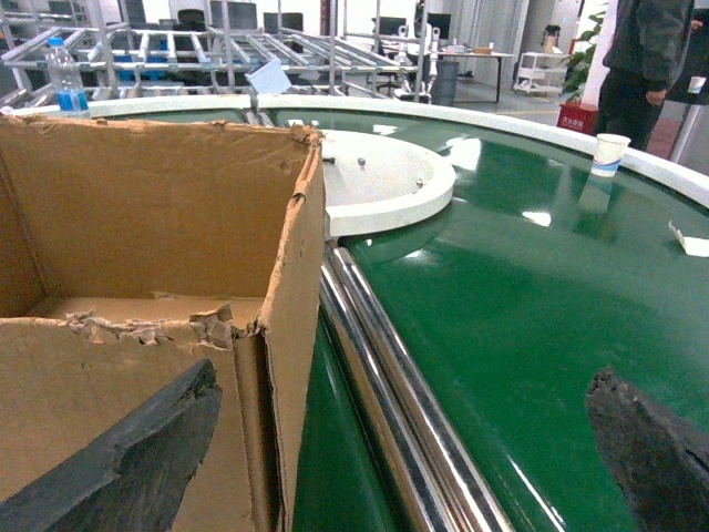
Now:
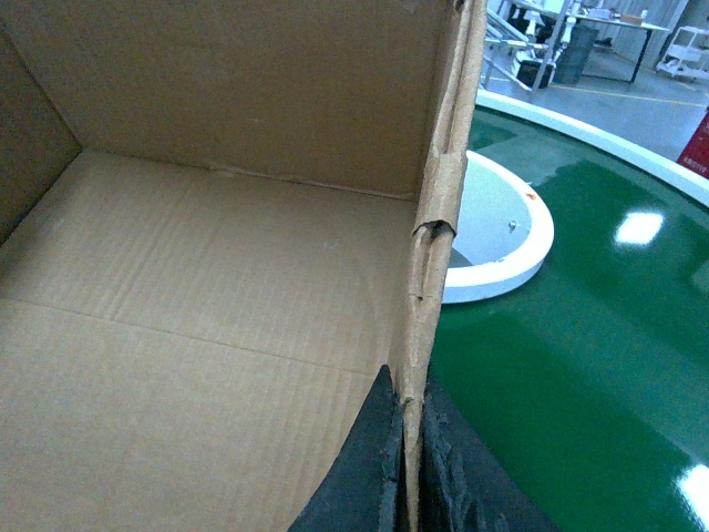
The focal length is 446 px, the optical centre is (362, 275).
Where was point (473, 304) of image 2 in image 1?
[399, 230]
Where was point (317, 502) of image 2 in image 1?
on the gripper
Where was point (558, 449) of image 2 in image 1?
[501, 307]
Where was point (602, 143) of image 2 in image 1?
[481, 122]
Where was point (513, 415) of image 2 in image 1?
[457, 293]
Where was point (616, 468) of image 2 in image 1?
[551, 309]
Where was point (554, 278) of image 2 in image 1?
[466, 207]
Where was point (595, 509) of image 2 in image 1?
[541, 336]
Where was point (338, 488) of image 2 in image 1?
on the gripper
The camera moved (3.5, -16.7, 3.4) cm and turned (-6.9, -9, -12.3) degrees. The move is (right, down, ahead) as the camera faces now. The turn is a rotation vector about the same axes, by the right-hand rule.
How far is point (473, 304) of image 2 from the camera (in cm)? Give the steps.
Same point in image 1: (399, 230)
Lens distortion: small
Corrected for the turn = (399, 230) rotated by (6.9, 9, 12.3) degrees = (487, 190)
Shift in y = 190 − 304 = -114 px
Pixels from centre = 190 − 275 = -85 px
Depth = (focal length × move down − pixels from centre × move ahead) / shift = (446 × (-16.7) − (-85) × 3.4) / (-114) = (-7448.2 − (-289)) / (-114) = -7159.2 / (-114) = 62.8 cm
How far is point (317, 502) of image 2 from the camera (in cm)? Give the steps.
Same point in image 1: it moves with the camera, so can't triangulate
Depth by eye ≈ 6.2 cm
